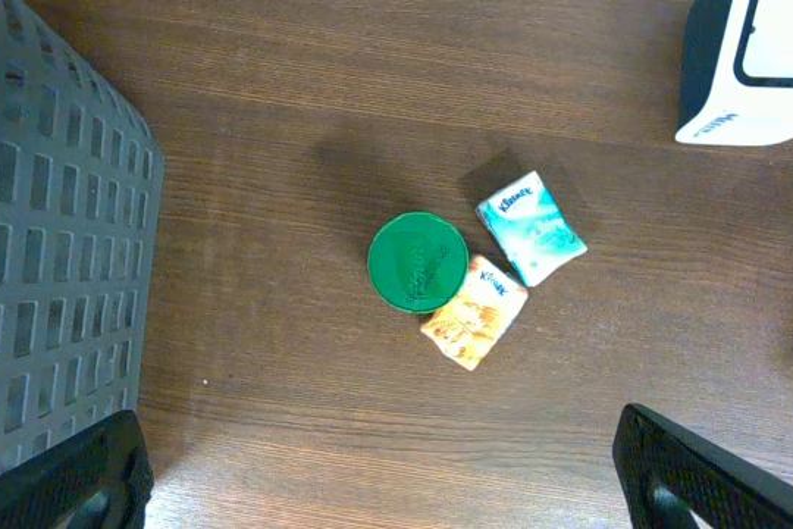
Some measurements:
To face the grey basket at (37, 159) head-on, the hand should translate 0.18 m left and 0.02 m up.
The gripper's remaining advance to be level with the green lid is 0.21 m.
In the photo, the green lid is found to the right of the gripper.
Looking down the gripper's axis, the fingertips are behind the teal packet by 0.27 m.
The forward offset of the grey basket from the gripper's fingertips along the approach axis is 0.17 m.
